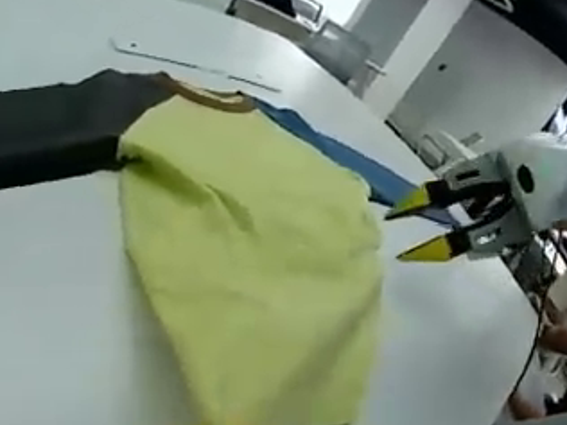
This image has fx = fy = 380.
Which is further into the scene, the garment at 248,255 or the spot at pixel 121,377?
The garment at 248,255.
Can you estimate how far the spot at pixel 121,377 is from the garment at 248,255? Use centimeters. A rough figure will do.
Around 12 cm.
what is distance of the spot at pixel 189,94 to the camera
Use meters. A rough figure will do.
Around 0.41 m.
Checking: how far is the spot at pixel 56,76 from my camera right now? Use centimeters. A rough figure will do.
Around 31 cm.
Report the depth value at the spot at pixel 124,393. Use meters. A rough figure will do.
Around 0.14 m.
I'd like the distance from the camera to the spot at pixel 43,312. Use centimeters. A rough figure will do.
Around 15 cm.
